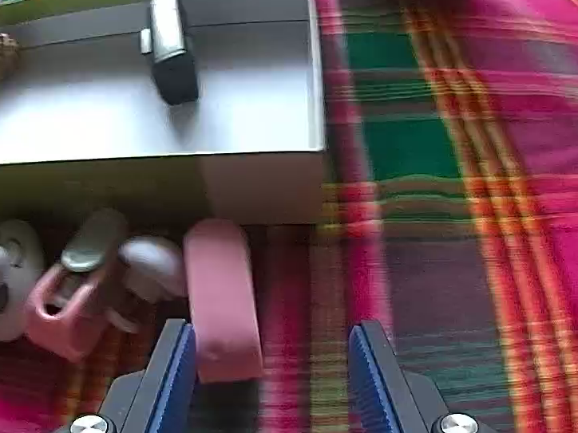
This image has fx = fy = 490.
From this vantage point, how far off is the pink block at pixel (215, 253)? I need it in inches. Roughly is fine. 6 in
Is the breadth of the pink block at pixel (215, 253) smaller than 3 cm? yep
